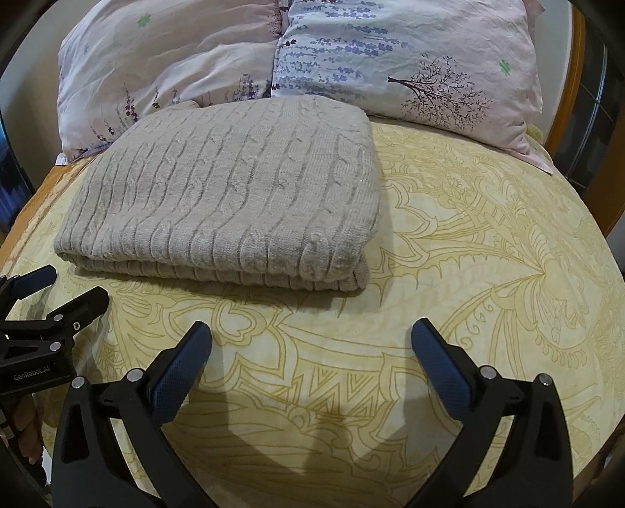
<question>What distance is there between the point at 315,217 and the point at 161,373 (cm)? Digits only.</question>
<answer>8.5</answer>
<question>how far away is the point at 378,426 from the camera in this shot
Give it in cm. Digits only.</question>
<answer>7.5</answer>
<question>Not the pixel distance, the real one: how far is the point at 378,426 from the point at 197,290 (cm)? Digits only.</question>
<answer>11.0</answer>
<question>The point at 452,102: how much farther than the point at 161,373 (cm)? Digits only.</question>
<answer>15.2</answer>
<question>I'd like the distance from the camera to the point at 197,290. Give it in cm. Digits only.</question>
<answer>12.0</answer>
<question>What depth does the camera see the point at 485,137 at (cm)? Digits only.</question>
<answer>23.8</answer>
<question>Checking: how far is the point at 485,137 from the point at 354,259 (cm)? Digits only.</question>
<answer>30.9</answer>
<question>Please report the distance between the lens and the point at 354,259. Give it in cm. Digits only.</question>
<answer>9.6</answer>
